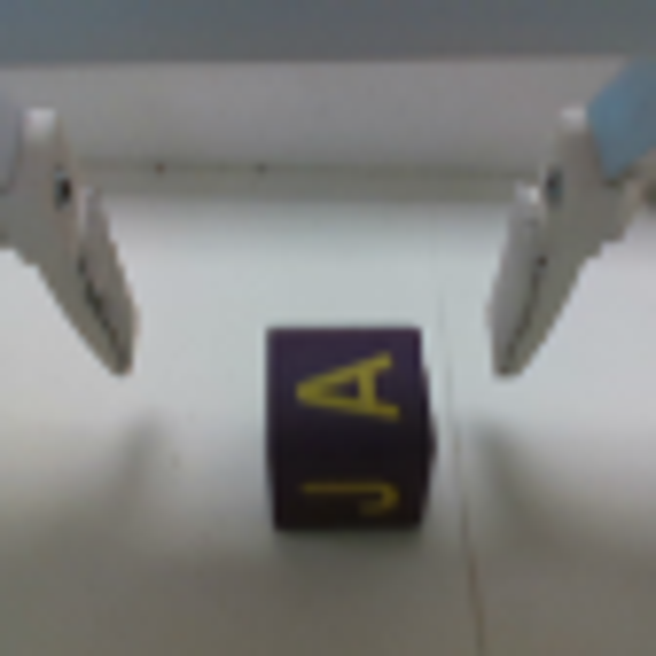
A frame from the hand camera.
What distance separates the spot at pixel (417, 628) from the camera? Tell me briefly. Close to 180 mm.
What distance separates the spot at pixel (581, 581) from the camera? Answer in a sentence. That's 188 mm.
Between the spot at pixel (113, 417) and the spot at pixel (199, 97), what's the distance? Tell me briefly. approx 107 mm
